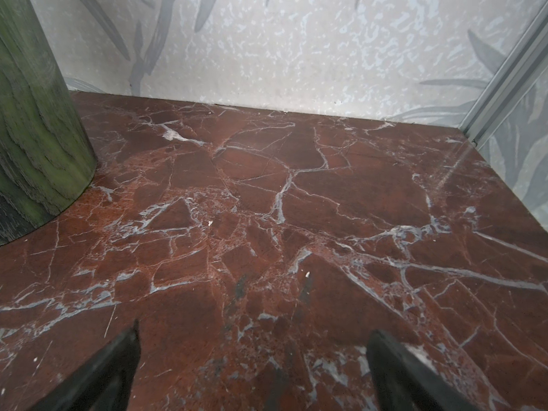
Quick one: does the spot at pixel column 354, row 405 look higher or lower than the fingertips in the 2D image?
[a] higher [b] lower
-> b
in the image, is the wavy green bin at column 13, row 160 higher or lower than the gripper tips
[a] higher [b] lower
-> a
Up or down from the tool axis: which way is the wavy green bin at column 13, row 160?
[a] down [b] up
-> b
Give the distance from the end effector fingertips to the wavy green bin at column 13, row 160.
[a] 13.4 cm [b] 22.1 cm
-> b
